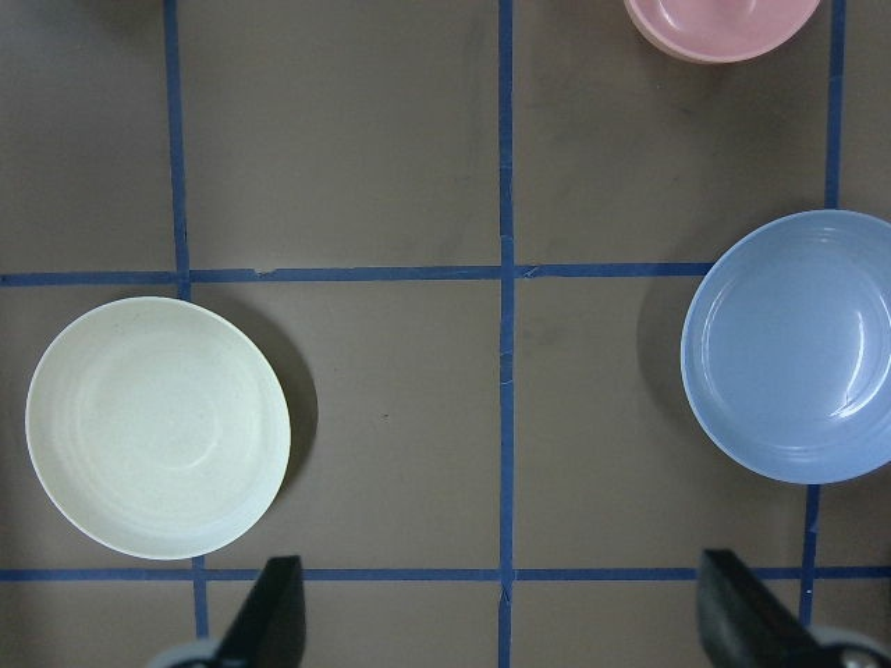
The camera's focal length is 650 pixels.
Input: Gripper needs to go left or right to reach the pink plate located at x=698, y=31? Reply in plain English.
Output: Looks like right.
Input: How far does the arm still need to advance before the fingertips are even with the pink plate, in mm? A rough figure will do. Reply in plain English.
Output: It's 321 mm.
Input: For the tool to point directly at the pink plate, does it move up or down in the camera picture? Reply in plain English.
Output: Should be up.
